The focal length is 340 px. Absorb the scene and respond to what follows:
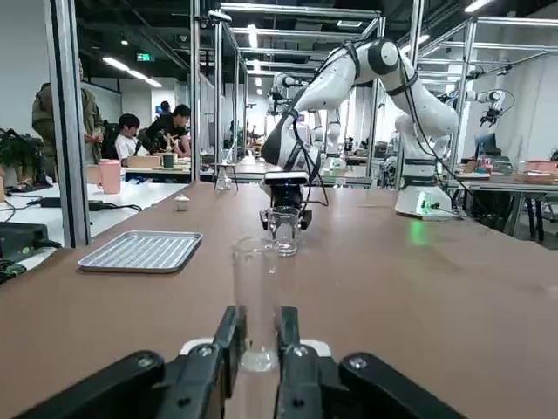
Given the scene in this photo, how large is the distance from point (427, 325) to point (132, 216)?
90.6 centimetres

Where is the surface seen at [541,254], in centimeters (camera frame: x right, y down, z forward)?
(65.7, 10.1, 84.2)

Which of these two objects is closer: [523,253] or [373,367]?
[373,367]

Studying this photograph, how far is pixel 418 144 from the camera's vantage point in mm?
1211

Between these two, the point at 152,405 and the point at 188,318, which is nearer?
the point at 152,405

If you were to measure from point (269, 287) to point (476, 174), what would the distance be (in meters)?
3.14

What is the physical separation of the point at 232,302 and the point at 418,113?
0.93m

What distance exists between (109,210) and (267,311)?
1.19 meters

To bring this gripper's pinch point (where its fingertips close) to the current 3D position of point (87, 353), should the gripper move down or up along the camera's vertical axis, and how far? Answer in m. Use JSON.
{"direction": "down", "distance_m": 0.114}

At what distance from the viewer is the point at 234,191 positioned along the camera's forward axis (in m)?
1.64

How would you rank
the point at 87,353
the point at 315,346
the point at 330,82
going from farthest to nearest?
the point at 330,82, the point at 87,353, the point at 315,346

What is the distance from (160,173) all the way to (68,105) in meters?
1.90

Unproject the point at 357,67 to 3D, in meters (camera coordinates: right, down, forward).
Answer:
(0.230, -0.441, 1.014)

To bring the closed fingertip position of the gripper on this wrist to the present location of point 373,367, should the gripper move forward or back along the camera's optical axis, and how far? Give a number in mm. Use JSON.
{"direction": "back", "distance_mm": 57}

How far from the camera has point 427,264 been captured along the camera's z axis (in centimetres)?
74.5

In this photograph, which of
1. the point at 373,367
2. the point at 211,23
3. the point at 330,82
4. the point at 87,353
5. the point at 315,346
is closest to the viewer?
the point at 373,367

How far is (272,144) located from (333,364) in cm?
89.1

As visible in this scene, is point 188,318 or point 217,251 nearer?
point 188,318

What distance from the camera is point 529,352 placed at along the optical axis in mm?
435

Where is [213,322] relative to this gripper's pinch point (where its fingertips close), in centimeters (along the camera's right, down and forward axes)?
(-8.7, 10.2, 32.0)

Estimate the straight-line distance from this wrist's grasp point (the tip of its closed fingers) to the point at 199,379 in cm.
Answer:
6.6

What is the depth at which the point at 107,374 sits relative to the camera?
0.320ft

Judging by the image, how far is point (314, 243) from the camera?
857 mm

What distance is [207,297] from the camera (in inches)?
21.66

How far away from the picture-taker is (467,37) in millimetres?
2616

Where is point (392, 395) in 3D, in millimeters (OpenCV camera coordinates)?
(29, 47, 87)

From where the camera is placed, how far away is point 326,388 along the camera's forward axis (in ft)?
0.30
